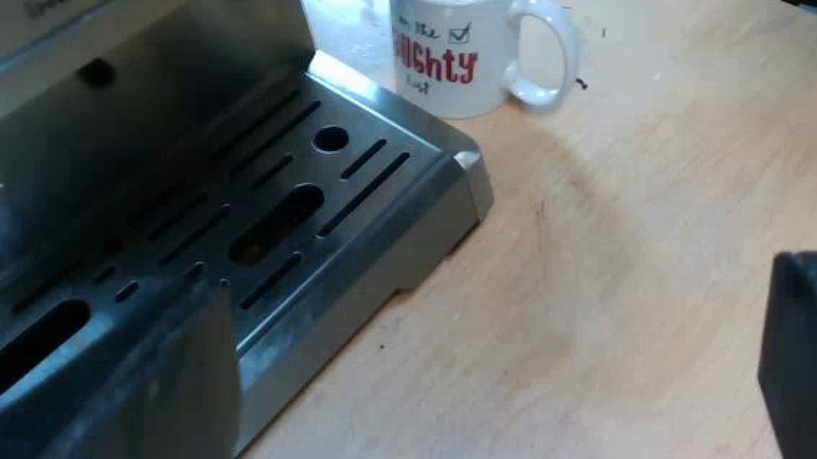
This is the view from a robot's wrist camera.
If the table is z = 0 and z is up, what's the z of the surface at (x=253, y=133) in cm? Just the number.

5.7

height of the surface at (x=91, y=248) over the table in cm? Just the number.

5.7

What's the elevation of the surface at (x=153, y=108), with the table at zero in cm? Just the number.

9.1

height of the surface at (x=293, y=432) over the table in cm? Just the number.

0.0

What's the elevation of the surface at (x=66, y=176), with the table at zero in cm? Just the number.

8.9

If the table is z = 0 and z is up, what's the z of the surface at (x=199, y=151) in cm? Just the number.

5.7

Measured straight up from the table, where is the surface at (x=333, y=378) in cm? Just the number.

0.0

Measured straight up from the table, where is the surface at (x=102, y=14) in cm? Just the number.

23.4

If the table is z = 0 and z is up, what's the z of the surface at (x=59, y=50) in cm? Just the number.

23.2

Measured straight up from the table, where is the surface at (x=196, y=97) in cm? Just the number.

7.9

